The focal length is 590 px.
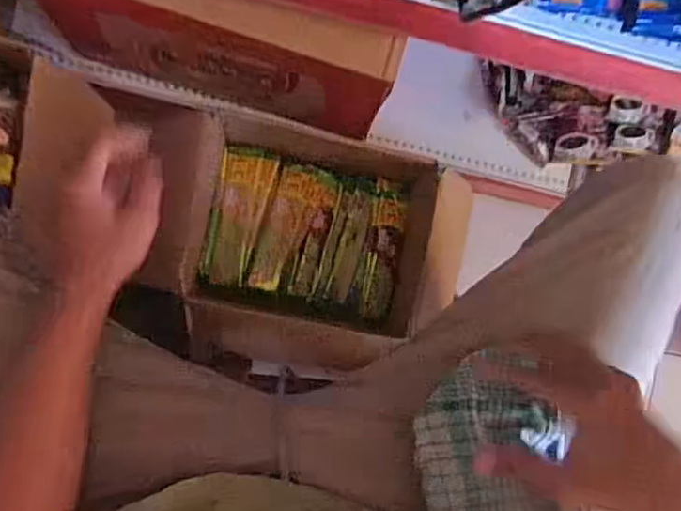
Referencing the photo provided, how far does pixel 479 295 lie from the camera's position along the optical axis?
1.653ft

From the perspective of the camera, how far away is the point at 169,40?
0.731m

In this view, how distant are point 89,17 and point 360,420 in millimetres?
538

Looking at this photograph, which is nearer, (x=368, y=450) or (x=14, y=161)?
(x=368, y=450)

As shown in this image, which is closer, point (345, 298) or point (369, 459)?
point (369, 459)

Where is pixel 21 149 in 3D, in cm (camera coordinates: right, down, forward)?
(-33.9, -10.7, 67.0)

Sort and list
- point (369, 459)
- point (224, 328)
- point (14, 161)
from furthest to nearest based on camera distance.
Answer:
point (224, 328) > point (14, 161) > point (369, 459)

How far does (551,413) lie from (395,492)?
0.128 metres

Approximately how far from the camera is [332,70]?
0.694 meters

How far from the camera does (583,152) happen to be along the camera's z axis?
0.869 meters

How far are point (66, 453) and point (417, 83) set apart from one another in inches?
28.73

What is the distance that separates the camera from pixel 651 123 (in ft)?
2.816

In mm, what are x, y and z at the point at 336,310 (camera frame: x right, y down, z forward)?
(-4, 90, 918)

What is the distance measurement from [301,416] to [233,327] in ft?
1.201

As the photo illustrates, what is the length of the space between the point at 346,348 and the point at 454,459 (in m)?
0.437

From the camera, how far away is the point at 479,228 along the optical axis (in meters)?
0.878

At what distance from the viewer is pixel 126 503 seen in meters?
0.394

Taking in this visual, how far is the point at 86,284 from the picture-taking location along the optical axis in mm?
441

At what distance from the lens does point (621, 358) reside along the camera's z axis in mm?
466

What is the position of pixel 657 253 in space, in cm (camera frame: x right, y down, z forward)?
(25.7, 0.0, 47.1)

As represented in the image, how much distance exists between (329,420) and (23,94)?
485 millimetres

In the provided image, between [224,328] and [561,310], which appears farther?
[224,328]

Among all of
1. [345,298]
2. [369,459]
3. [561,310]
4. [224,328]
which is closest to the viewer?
[369,459]
